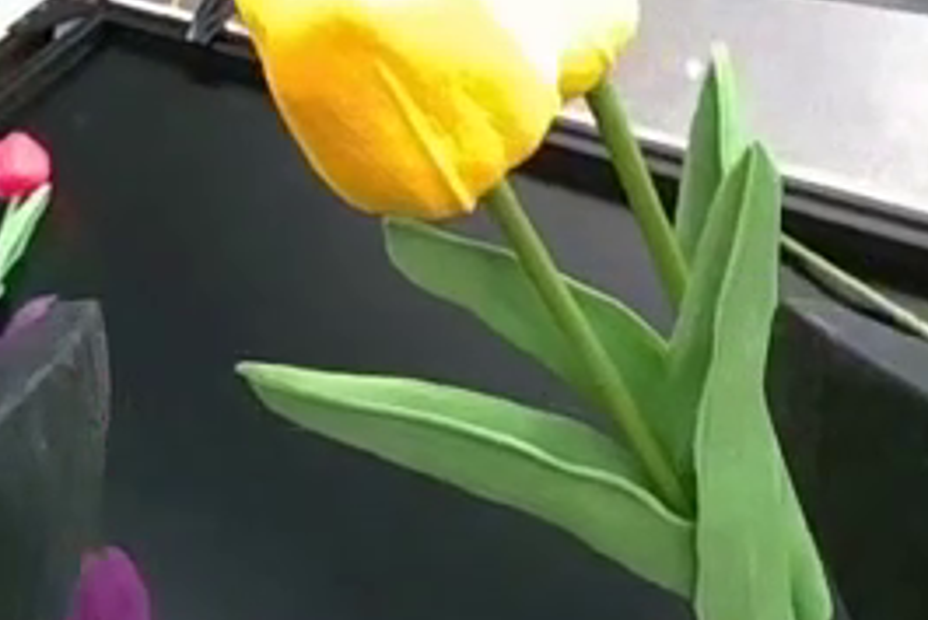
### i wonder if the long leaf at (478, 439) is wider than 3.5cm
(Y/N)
N

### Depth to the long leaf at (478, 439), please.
17.2cm

